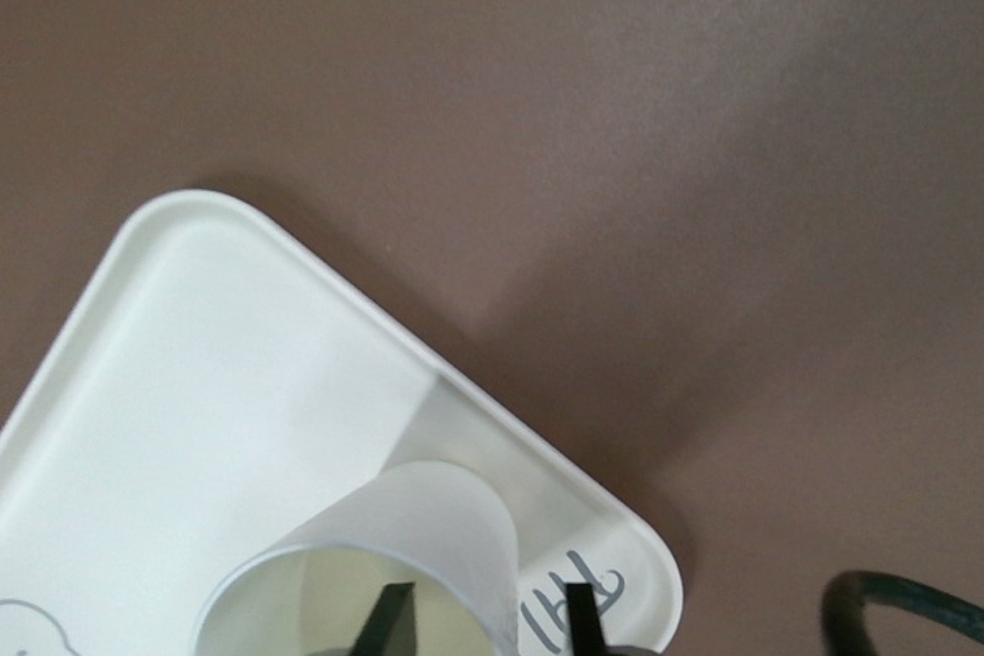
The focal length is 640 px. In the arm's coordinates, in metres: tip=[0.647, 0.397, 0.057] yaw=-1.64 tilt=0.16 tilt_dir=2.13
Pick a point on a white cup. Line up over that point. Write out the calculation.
White cup: pixel (424, 525)
Going straight down, the gripper lands at: (506, 555)
Offset right in the picture ~ -0.016 m
Offset up in the picture ~ 0.024 m
Picture right, in the arm's axes = (cos(yaw), sin(yaw)) = (cos(-1.64), sin(-1.64)) = (-0.069, -0.998)
Picture up, in the arm's axes = (-sin(yaw), cos(yaw)) = (0.998, -0.069)
Move = offset right * picture right + offset up * picture up = -0.016 * (-0.069, -0.998) + 0.024 * (0.998, -0.069) = (0.025, 0.014) m
Goal = tip + move = (0.647, 0.397) + (0.025, 0.014) = (0.672, 0.411) m
Length of the move = sqrt(0.025**2 + 0.014**2) = 0.029 m
Lined up to begin with (within 0.02 m)? 0.029 >= 0.02, so no
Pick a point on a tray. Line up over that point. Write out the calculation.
Tray: pixel (220, 388)
Going straight down, the gripper lands at: (506, 555)
Offset right in the picture ~ -0.101 m
Offset up in the picture ~ 0.046 m
Picture right, in the arm's axes = (cos(yaw), sin(yaw)) = (cos(-1.64), sin(-1.64)) = (-0.069, -0.998)
Picture up, in the arm's axes = (-sin(yaw), cos(yaw)) = (0.998, -0.069)
Move = offset right * picture right + offset up * picture up = -0.101 * (-0.069, -0.998) + 0.046 * (0.998, -0.069) = (0.053, 0.098) m
Goal = tip + move = (0.647, 0.397) + (0.053, 0.098) = (0.700, 0.495) m
Length of the move = sqrt(0.053**2 + 0.098**2) = 0.111 m
Lined up to begin with (within 0.02 m)? 0.111 >= 0.02, so no
